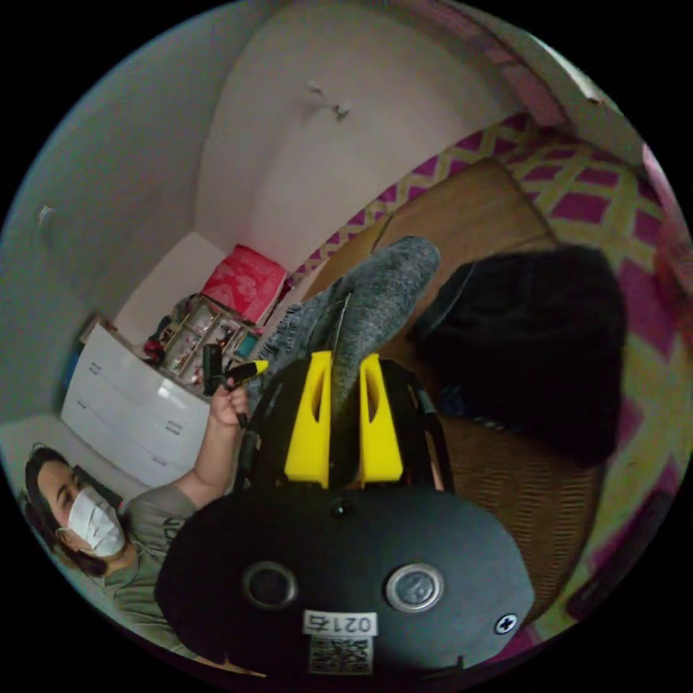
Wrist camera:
(1) How far away from the viewer does the spot at pixel column 423, row 175 sit (metres)? Tell me briefly.
Solution: About 1.41 meters from the camera.
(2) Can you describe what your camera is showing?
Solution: A fisheye view of a room shows a gripper with yellow fingers over a grey garment, with a black cloth item beside it and a person in a white face mask holding another device with a yellow tip.
(3) Depth of the point at pixel column 463, row 216 from the viewer (metres)? Tell me briefly.
Solution: 0.84 meters, roughly.
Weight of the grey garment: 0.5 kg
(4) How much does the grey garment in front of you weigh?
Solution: 0.5 kg
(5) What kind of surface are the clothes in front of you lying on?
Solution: They are lying on a brown surface with a patterned pink and yellow cloth around it.
(6) I'd like to know which is nearer the camera: the spot at pixel column 227, row 253 or the spot at pixel column 455, row 371. Tell me briefly.
Solution: Pretty sure it's the spot at pixel column 455, row 371.
